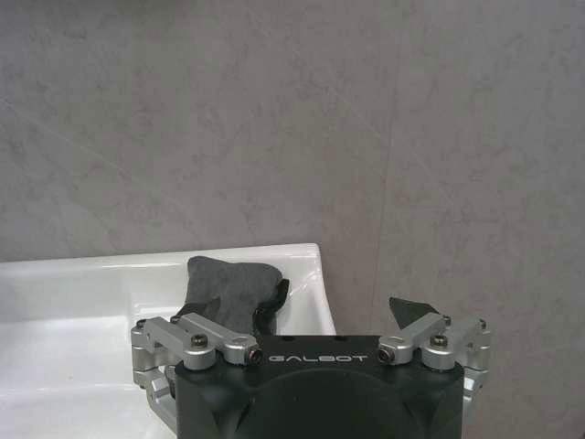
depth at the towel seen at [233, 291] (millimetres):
363
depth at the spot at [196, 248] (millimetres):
434
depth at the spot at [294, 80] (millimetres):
356
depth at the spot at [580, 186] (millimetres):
452
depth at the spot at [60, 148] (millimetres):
359
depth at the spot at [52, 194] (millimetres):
381
